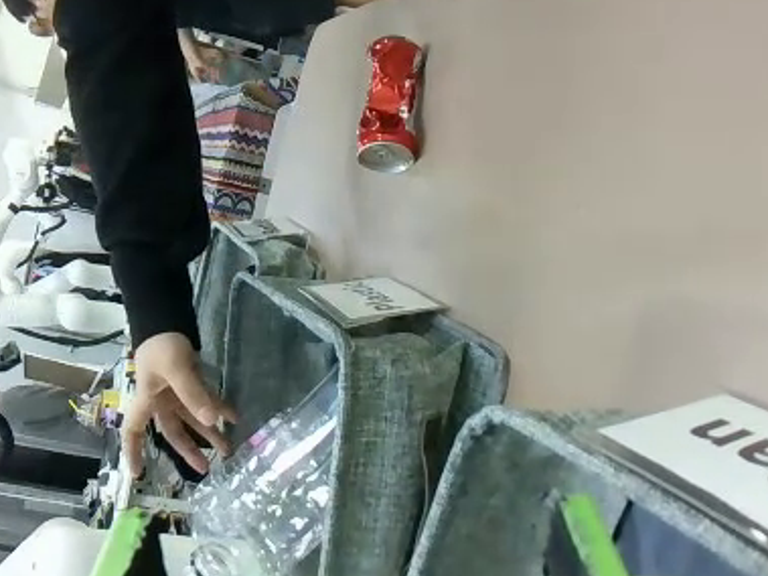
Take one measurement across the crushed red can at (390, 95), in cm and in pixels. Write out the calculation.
Physical size ≈ 12.5 cm
Edges: (386, 171), (394, 38)
Apparent size = √((394 - 386)² + (171 - 38)²) = 133 px
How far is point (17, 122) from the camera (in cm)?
510.6
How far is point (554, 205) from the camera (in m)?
0.441
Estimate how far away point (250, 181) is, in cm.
245.1
